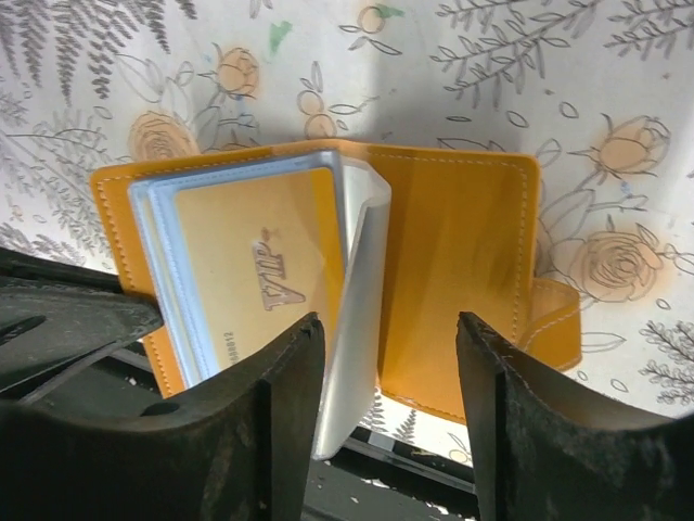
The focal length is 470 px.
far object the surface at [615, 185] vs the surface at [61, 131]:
the surface at [61, 131]
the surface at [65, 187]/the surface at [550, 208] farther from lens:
the surface at [65, 187]
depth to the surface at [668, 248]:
0.14 meters
